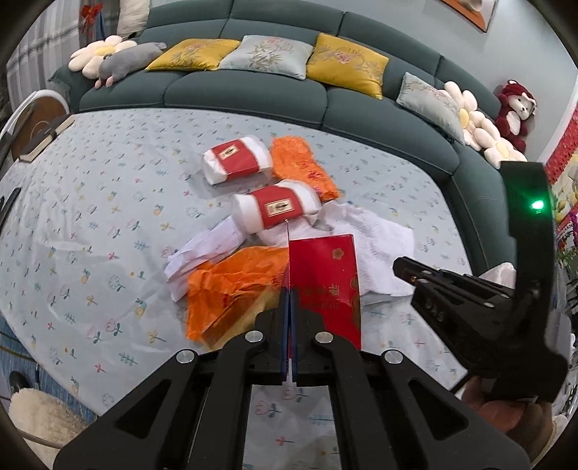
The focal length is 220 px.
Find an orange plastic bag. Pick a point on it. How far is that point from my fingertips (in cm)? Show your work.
Where the fingertips would meet: pixel (289, 292), depth ≈ 13.1 cm
Orange plastic bag: pixel (223, 289), depth ≈ 19.5 cm
Ahead = object depth - fingertip depth = 19.5 - 13.1 = 6.4 cm
Right of the fingertips ≈ -6.1 cm
Down from the fingertips ≈ 1.6 cm
Total distance = sqrt(ahead^2 + right^2 + down^2) = sqrt(6.4^2 + (-6.1)^2 + 1.6^2) = 9.0 cm
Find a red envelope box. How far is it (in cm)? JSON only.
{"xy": [322, 265], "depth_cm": 14.7}
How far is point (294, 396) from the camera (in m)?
0.168
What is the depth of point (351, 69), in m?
0.853
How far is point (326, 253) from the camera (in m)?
0.149
